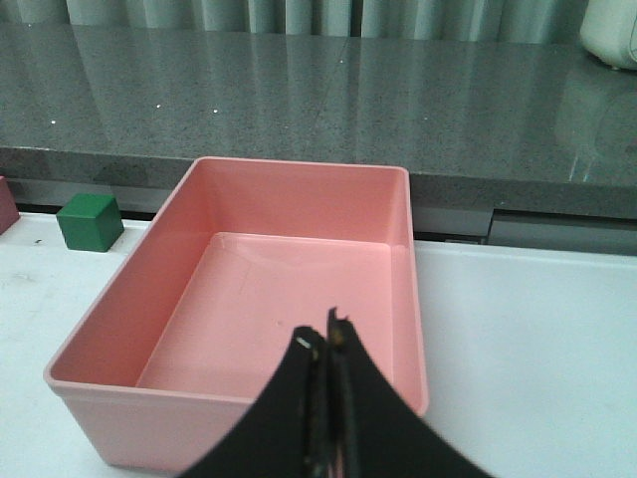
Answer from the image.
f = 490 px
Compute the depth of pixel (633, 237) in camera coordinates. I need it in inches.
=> 22.6 in.
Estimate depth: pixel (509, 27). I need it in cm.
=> 105.5 cm.
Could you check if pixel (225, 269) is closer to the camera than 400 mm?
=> No.
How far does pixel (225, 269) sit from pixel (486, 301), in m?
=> 0.284 m.
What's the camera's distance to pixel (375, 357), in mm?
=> 450 mm.
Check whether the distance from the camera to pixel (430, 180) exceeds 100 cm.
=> No.
